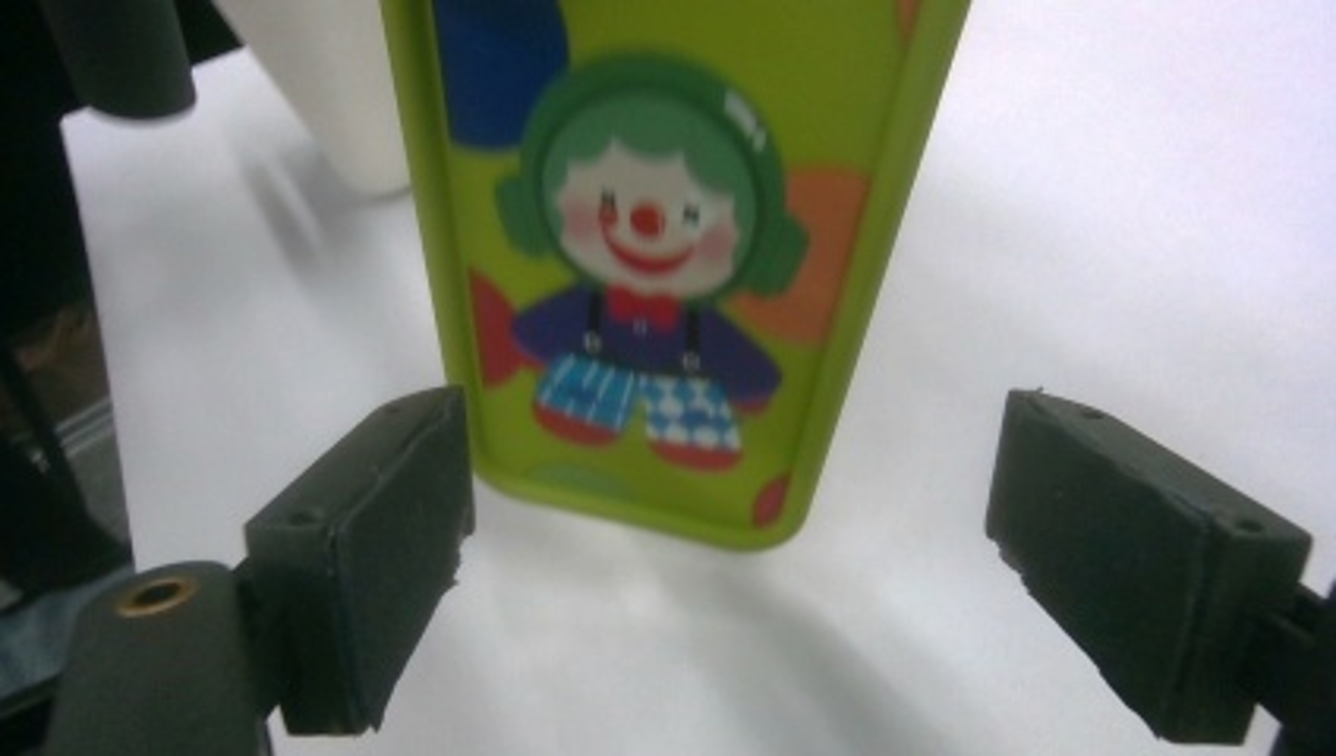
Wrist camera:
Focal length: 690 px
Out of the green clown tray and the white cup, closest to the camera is the green clown tray.
